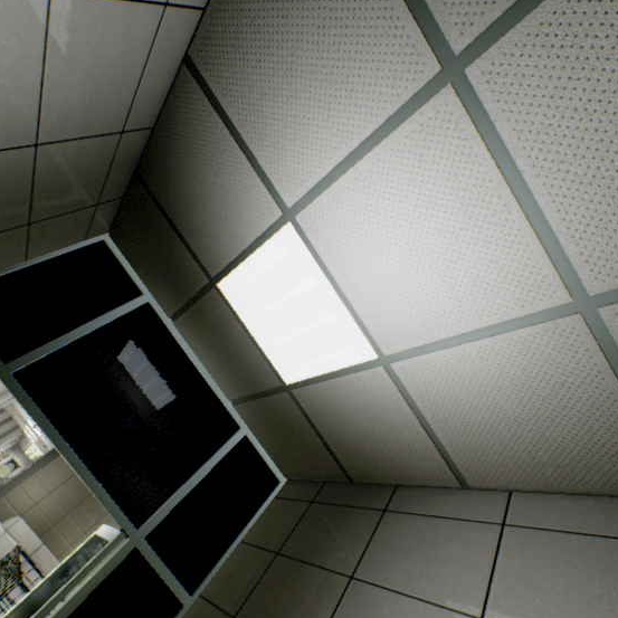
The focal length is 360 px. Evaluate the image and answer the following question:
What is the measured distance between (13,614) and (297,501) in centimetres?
236

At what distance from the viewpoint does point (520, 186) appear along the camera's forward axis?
1357 mm

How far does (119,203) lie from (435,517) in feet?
10.8

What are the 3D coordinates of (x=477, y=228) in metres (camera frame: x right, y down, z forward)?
(0.69, -0.33, 1.49)

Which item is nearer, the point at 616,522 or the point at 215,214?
the point at 616,522

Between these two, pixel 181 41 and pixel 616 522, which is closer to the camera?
pixel 616 522

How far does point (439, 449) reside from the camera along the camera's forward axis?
2.22 meters

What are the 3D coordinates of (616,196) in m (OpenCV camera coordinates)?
(1.01, -0.37, 1.21)

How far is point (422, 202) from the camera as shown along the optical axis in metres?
1.57

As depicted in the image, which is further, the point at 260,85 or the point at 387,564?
the point at 387,564

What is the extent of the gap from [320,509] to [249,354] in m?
1.40

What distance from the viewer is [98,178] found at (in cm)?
244

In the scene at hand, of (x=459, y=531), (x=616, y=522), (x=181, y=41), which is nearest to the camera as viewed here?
(x=616, y=522)

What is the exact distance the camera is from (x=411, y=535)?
2.17 metres

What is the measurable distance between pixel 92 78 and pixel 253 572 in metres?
3.32

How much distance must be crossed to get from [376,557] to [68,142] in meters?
3.01

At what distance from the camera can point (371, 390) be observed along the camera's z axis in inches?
90.5

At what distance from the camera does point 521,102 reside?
124 centimetres

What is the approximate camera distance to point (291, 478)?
11.7 ft

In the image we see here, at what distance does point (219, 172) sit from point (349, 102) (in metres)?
0.94

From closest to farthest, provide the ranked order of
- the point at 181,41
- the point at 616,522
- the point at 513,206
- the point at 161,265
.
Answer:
the point at 513,206, the point at 616,522, the point at 181,41, the point at 161,265

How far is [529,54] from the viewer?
117 centimetres

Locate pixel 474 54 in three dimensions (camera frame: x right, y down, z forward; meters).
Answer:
(0.56, -0.87, 1.26)
